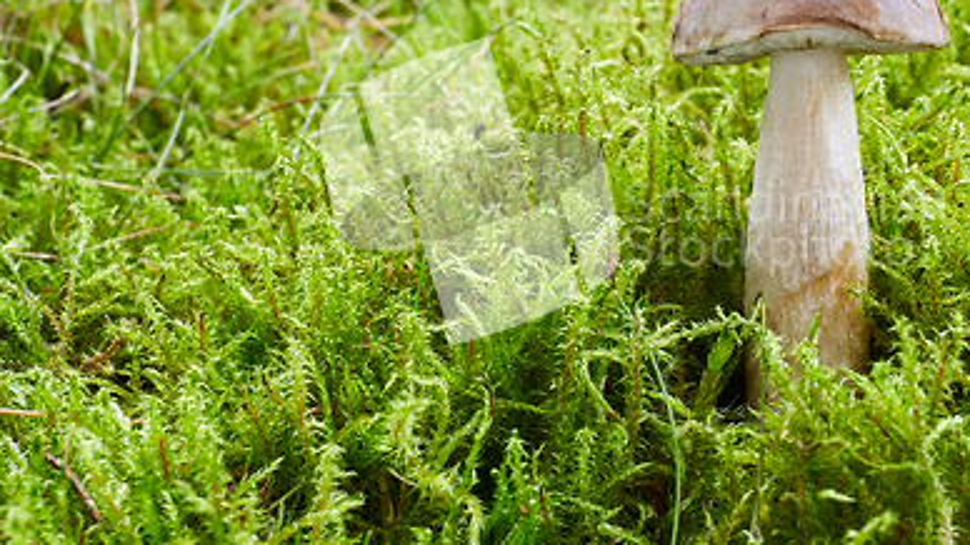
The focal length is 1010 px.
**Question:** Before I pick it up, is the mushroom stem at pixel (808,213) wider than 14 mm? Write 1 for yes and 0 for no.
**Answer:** 1

